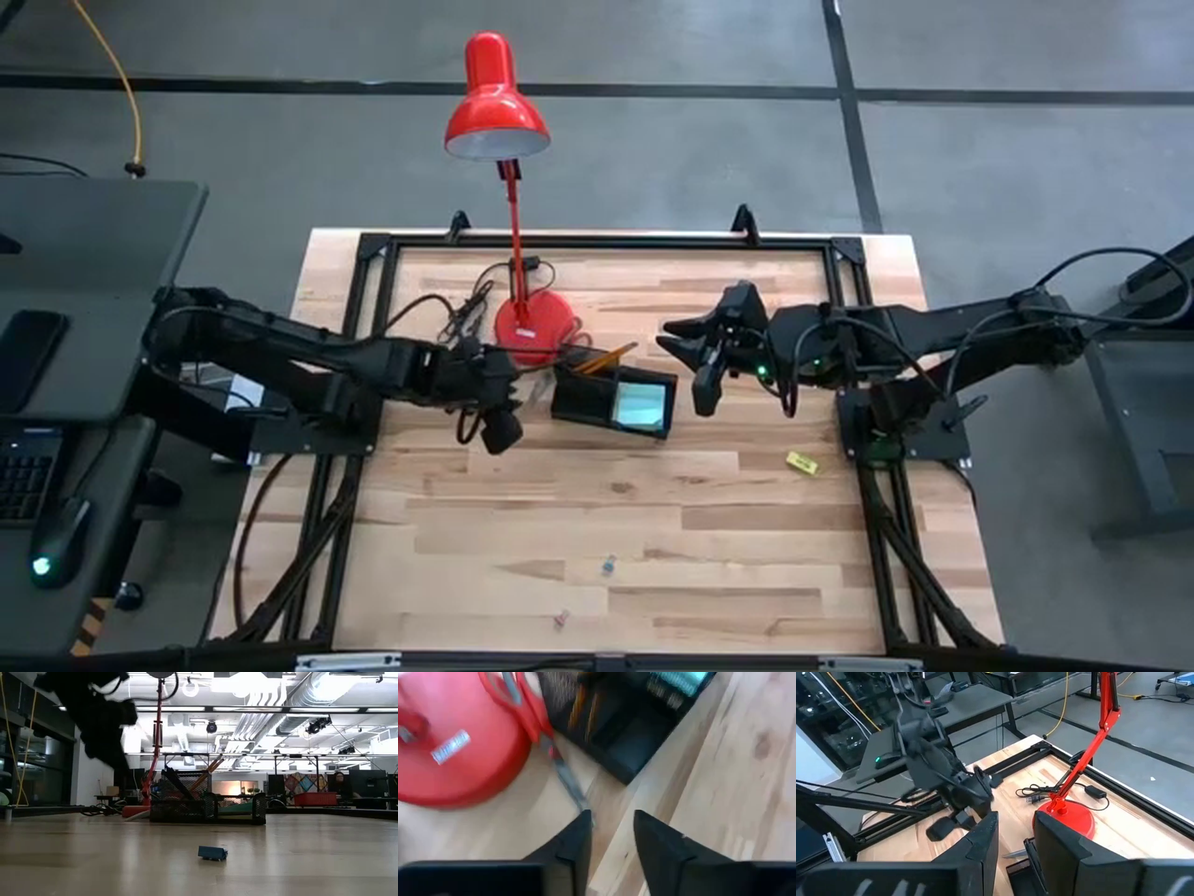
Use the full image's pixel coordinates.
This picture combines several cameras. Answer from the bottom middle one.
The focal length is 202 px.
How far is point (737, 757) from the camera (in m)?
0.22
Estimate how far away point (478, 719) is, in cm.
18.1
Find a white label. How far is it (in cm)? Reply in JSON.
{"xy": [451, 745], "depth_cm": 17.4}
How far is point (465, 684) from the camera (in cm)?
18.9
